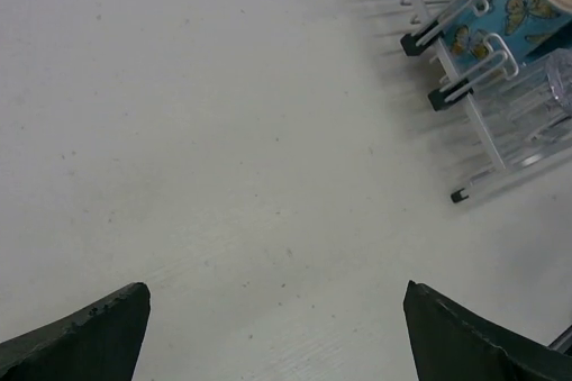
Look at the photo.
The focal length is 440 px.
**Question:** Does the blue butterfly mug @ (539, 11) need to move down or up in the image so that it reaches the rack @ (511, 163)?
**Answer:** Down

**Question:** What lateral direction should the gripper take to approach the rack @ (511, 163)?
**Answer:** Right

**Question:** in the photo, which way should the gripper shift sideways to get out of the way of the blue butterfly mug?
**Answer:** Left

